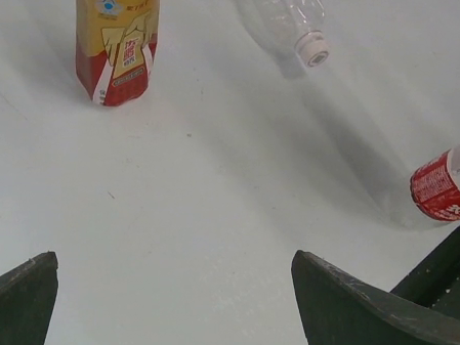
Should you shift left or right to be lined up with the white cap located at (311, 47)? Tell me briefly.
Going by the photo, right.
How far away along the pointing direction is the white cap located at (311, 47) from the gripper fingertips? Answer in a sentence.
I'd say 33.0 centimeters.
